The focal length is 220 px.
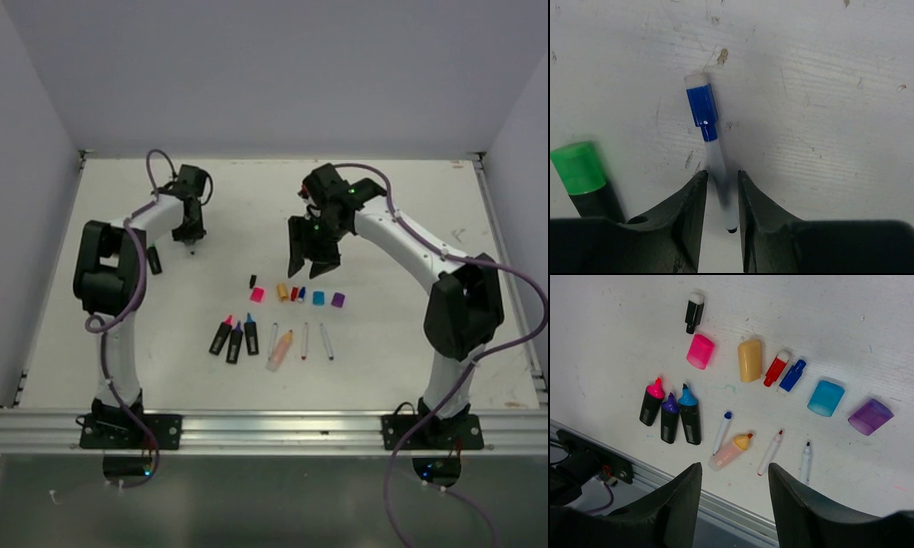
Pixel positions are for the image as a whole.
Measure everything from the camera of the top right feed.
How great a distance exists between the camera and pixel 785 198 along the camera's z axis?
5.99 inches

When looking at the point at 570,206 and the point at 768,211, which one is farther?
the point at 570,206

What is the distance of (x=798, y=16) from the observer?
118 millimetres

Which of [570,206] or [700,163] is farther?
[570,206]

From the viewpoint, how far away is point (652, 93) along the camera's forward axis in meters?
0.139

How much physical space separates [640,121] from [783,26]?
0.347ft

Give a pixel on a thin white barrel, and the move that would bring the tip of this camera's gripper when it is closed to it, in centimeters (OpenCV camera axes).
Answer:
(716,162), offset (-0.5, -0.9, -0.2)

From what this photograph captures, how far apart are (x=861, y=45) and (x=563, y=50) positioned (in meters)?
0.176

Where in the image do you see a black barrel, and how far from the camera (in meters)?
(598,205), 0.154 meters

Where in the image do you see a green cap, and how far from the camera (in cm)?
(577, 167), 14.7 cm

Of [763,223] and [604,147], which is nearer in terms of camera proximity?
[763,223]

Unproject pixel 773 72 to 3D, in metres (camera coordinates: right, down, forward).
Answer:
(0.022, -0.038, 0.128)

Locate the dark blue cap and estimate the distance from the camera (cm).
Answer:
(702, 105), 12.7 cm

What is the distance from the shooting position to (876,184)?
143mm

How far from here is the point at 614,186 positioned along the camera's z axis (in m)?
0.163

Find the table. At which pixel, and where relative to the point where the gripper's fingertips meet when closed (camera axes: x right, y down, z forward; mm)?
[823,114], offset (61, -39, -16)

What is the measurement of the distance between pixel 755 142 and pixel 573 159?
4.78 inches

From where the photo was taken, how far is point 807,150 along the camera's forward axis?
140mm

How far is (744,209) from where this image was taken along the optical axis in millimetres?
97

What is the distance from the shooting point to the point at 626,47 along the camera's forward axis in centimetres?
13.2

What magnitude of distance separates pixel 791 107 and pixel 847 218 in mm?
89

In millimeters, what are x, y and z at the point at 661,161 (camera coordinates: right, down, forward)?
(-51, 16, 153)
